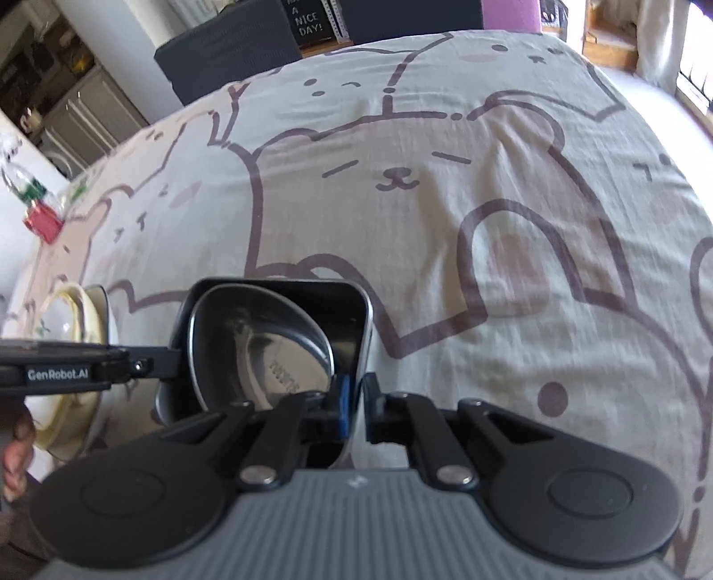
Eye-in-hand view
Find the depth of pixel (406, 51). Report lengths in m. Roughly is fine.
0.37 meters

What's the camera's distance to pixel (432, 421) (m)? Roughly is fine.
0.08 meters

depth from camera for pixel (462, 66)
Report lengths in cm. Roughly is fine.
32 centimeters

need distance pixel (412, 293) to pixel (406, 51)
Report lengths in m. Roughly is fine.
0.38 meters

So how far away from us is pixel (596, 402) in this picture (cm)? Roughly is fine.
16 centimeters

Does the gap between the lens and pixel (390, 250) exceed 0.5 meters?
no

